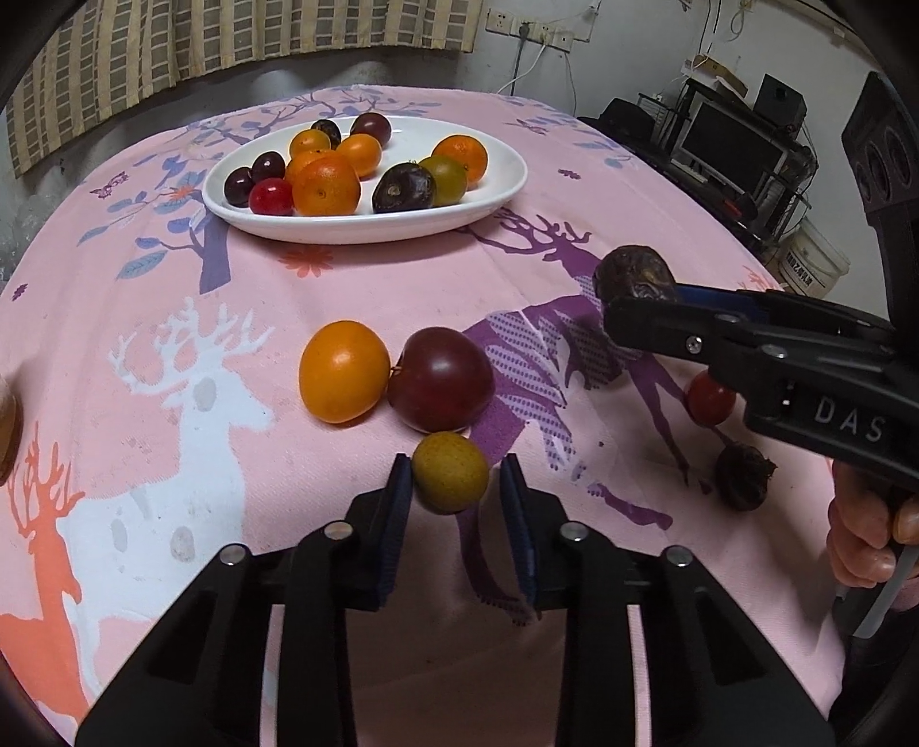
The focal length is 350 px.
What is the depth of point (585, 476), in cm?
13.4
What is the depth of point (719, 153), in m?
0.86
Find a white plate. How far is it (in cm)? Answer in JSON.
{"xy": [416, 135], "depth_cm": 29.7}
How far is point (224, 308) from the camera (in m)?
0.15
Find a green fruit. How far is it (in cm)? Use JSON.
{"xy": [451, 470], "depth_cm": 10.7}
